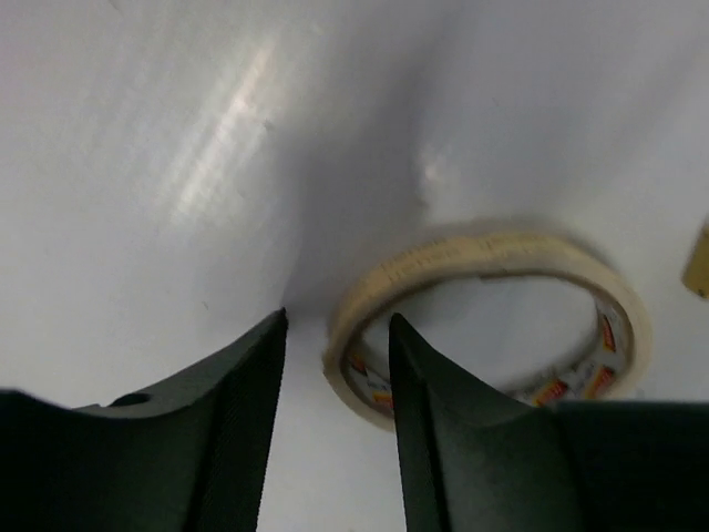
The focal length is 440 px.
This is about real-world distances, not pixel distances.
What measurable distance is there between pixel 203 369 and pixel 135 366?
0.08 m

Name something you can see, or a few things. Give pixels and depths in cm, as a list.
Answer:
- cream tape roll [476,249]: 12.9 cm
- white desk [167,111]: 12.0 cm

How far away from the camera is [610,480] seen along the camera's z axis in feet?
0.10

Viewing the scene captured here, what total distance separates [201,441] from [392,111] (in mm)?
95

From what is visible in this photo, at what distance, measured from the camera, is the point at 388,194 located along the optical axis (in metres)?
0.13

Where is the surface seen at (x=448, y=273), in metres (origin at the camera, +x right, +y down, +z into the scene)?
(0.028, 0.001, 0.126)

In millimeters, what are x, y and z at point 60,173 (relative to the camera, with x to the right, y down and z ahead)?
(-87, -28, 128)

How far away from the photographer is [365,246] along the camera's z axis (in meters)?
0.14

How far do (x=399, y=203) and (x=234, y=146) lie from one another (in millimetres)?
51

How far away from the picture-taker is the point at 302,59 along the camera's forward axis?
115 millimetres

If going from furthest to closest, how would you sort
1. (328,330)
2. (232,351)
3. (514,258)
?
(328,330)
(514,258)
(232,351)

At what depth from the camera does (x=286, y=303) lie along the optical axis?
14.8 cm

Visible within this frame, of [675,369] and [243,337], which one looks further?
[675,369]

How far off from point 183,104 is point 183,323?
0.239ft

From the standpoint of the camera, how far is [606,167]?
0.13 metres

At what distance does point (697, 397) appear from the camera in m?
0.16

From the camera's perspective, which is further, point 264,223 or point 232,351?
point 264,223

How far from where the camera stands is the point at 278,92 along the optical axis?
118 mm
